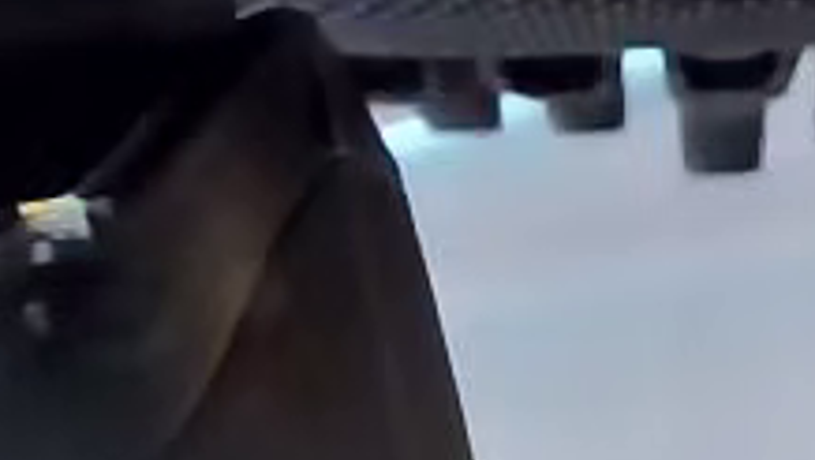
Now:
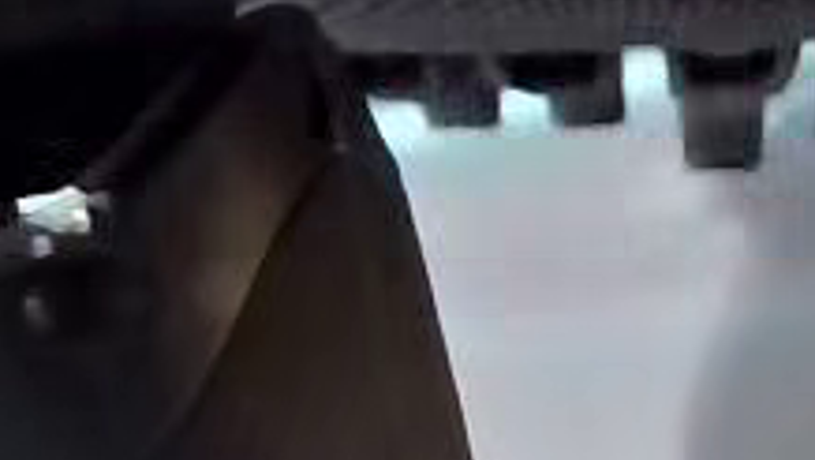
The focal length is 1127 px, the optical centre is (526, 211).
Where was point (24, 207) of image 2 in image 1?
on the gripper
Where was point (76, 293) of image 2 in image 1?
on the gripper
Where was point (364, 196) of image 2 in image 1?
on the gripper
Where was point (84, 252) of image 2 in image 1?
on the gripper
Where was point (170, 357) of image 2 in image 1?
on the gripper
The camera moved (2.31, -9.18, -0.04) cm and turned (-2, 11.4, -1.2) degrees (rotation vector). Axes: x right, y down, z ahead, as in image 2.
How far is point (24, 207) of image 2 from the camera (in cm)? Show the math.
Match in image 1: it moves with the camera, so can't triangulate
Estimated depth ≈ 4.9 cm
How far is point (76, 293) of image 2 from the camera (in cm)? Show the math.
Match in image 1: it moves with the camera, so can't triangulate
Estimated depth ≈ 4.7 cm
